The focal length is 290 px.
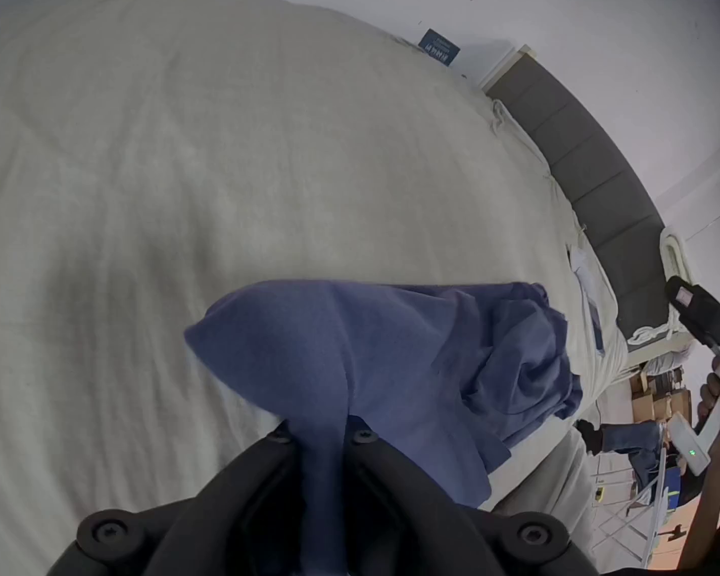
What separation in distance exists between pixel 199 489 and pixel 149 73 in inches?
14.64

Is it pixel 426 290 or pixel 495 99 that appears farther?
pixel 495 99

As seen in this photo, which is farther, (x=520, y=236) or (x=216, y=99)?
(x=520, y=236)

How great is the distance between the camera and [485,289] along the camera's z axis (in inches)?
12.24

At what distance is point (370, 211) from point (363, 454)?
0.22 m

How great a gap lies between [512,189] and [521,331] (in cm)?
40.2

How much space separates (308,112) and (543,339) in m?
0.36

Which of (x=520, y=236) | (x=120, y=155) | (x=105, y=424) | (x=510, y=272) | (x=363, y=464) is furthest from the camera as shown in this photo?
(x=520, y=236)

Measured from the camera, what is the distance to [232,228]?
0.18 m

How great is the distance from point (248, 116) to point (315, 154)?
0.251ft

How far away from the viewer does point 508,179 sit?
1.808ft

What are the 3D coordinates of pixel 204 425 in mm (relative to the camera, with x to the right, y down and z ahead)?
(-83, 76, 130)

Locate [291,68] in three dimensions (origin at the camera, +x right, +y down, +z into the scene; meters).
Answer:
(-0.084, -0.300, 0.309)

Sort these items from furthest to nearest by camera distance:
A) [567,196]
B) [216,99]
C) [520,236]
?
[567,196] → [520,236] → [216,99]

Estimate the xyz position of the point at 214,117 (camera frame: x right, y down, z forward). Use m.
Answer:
(-0.128, -0.157, 0.208)

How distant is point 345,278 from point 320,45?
0.47m

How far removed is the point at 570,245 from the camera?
61.1cm

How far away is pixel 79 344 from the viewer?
0.10m

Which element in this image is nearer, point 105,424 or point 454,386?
point 105,424

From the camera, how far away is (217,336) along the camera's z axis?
11.3cm

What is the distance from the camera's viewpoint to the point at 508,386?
0.24m

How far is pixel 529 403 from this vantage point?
0.25 metres

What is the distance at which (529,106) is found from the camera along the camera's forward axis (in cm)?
83.0
